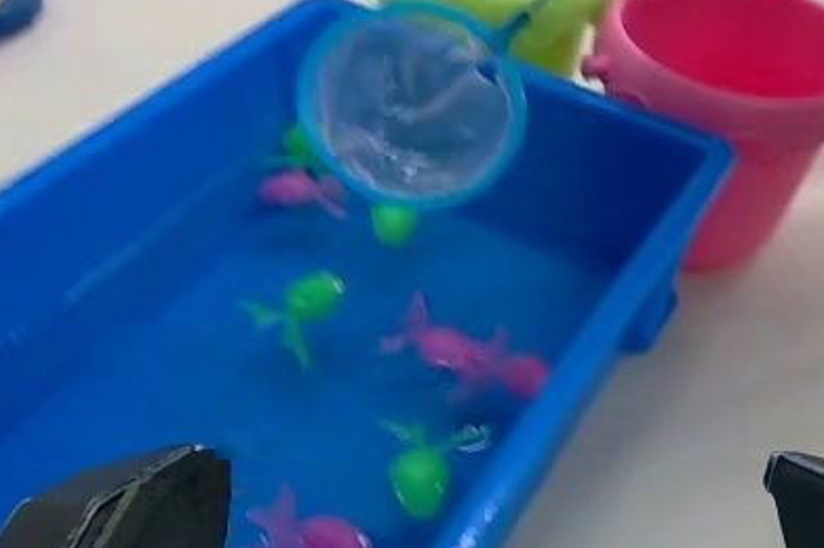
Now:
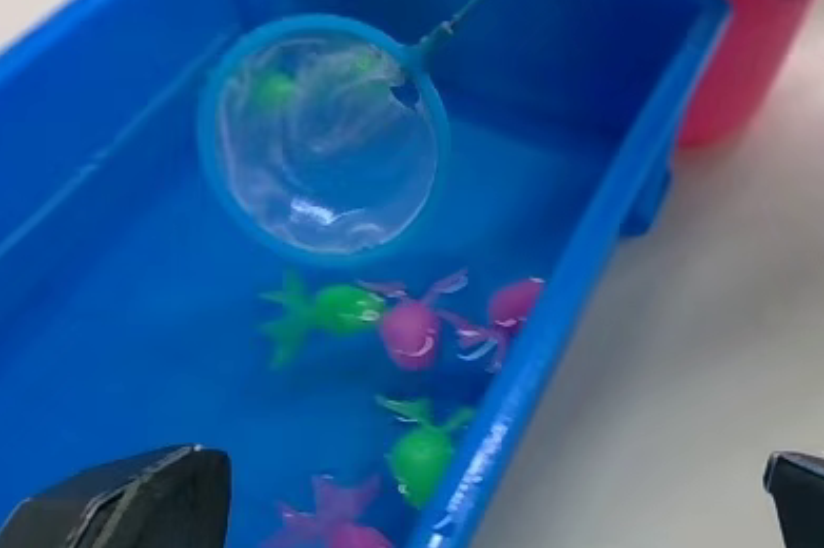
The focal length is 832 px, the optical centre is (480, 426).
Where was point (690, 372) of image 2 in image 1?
[674, 490]
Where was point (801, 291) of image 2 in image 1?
[791, 420]
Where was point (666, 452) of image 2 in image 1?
out of view
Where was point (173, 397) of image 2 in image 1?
hidden
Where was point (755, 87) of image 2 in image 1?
[761, 223]
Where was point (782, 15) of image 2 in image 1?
[787, 163]
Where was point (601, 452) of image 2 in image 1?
out of view
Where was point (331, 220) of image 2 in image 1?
moved
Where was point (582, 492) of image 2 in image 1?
out of view
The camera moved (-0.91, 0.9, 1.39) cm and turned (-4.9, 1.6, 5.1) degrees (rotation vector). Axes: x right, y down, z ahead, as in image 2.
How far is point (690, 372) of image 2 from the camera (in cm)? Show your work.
Same point in image 1: (674, 490)
Lens distortion: small
Without the rotation = (674, 490) rotated by (4.9, -1.6, -5.1) degrees = (651, 402)
Parallax in x = 651 − 690 = -39 px
Pixels from centre = 651 − 480 = 171 px
Depth = (focal length × move right − pixels from centre × move ahead) / parallax = (832 × (-0.91) − 171 × 1.39) / (-39) = (-757.12 − 237.69) / (-39) = -994.81 / (-39) = 25.5 cm
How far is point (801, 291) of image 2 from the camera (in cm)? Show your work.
Same point in image 1: (791, 420)
Lens distortion: small
Without the rotation = (791, 420) rotated by (4.9, -1.6, -5.1) degrees = (762, 323)
Parallax in x = 762 − 801 = -39 px
Pixels from centre = 762 − 480 = 282 px
Depth = (focal length × move right − pixels from centre × move ahead) / parallax = (832 × (-0.91) − 282 × 1.39) / (-39) = (-757.12 − 391.98) / (-39) = -1149.1 / (-39) = 29.5 cm
